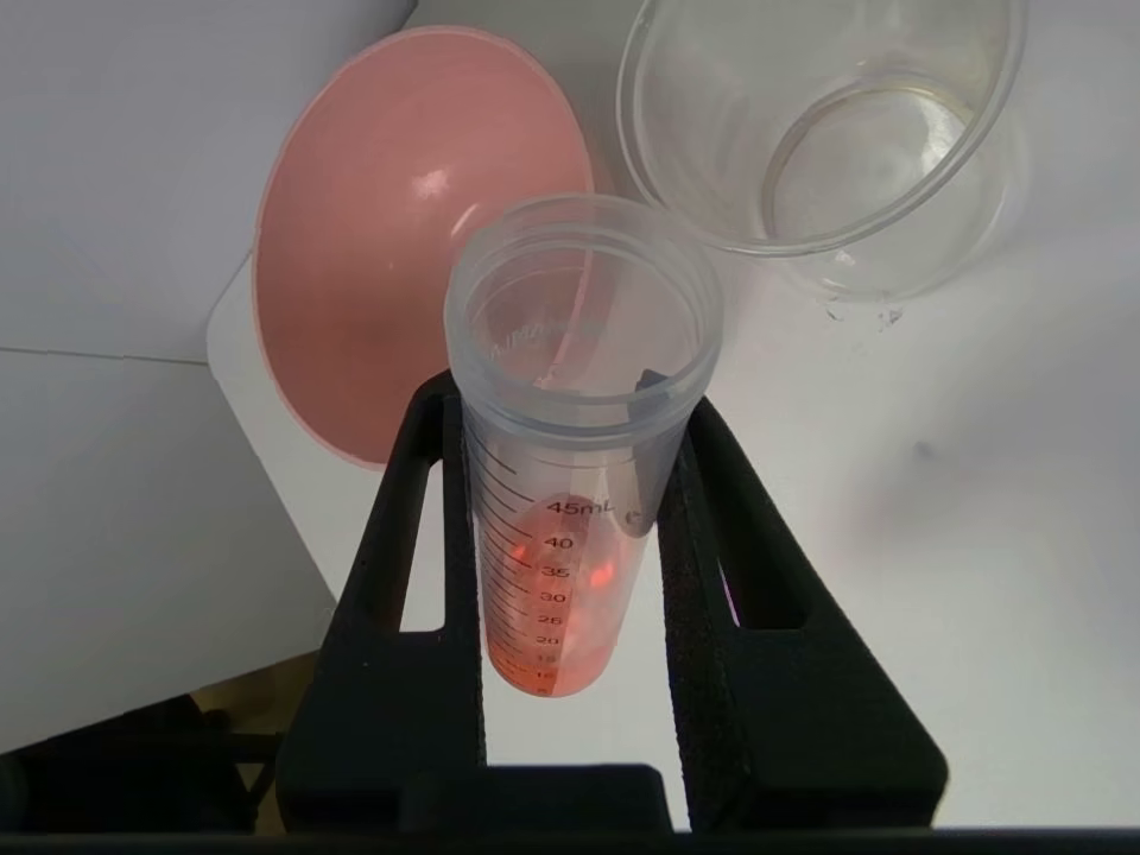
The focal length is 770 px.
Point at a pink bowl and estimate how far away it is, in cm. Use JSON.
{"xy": [437, 134], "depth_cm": 29.6}
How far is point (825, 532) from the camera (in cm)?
25.5
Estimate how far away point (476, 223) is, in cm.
31.5
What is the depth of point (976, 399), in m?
0.230
